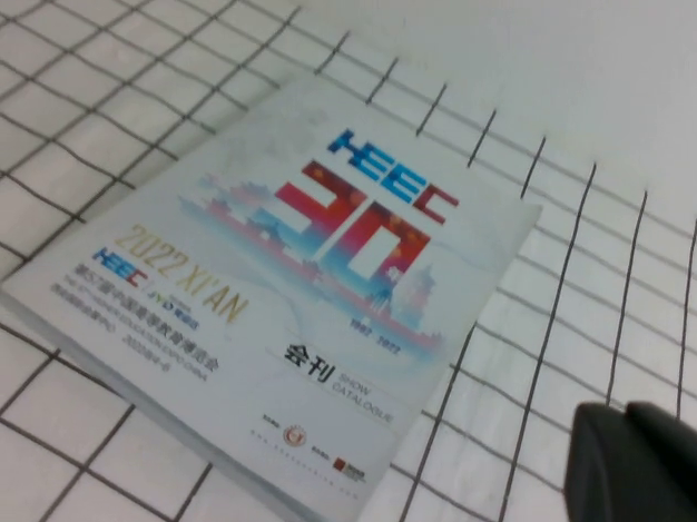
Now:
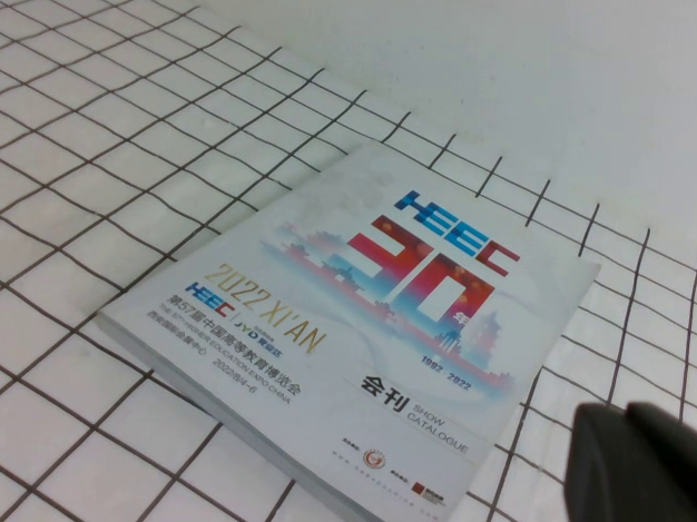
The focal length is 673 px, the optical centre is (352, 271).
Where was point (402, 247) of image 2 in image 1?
[334, 197]
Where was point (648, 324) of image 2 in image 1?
[586, 271]
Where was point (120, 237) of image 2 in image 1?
[23, 196]
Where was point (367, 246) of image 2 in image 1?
[296, 197]
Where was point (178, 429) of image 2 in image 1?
[87, 413]
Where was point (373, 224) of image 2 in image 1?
[303, 171]
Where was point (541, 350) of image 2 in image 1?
[475, 305]
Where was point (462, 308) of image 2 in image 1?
[396, 263]
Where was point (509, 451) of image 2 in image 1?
[436, 417]
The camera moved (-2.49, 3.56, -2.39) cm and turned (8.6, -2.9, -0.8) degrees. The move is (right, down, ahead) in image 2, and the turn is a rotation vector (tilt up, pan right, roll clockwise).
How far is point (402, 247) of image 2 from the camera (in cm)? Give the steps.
In image 1: (334, 197)
Lens distortion: small
Without the rotation = (334, 197) rotated by (-8.6, 2.9, 0.8) degrees = (368, 298)
Disparity in y = 298 − 247 = 51 px
Pixels from centre = 298 − 271 = 27 px
Depth = (focal length × move down − pixels from centre × move ahead) / disparity = (673 × 3.56 − 27 × (-2.39)) / 51 = (2395.88 − (-64.53)) / 51 = 2460.41 / 51 = 48.2 cm
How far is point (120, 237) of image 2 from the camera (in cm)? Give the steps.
In image 1: (23, 196)
Lens distortion: small
Without the rotation = (23, 196) rotated by (-8.6, 2.9, 0.8) degrees = (66, 294)
Disparity in y = 294 − 237 = 57 px
Pixels from centre = 294 − 271 = 23 px
Depth = (focal length × move down − pixels from centre × move ahead) / disparity = (673 × 3.56 − 23 × (-2.39)) / 57 = (2395.88 − (-54.97)) / 57 = 2450.85 / 57 = 43.0 cm
